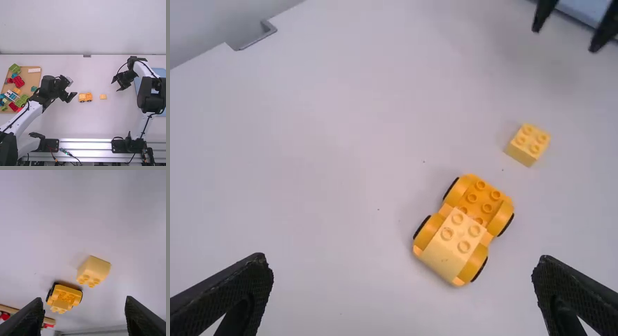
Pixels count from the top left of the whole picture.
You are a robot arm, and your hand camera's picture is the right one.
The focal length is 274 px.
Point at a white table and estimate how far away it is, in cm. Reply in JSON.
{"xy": [310, 175], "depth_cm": 28.1}
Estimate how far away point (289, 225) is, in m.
0.257
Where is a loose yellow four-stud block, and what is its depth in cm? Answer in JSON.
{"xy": [525, 147], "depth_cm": 28.2}
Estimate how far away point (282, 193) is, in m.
0.271
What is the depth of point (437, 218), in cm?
23.1
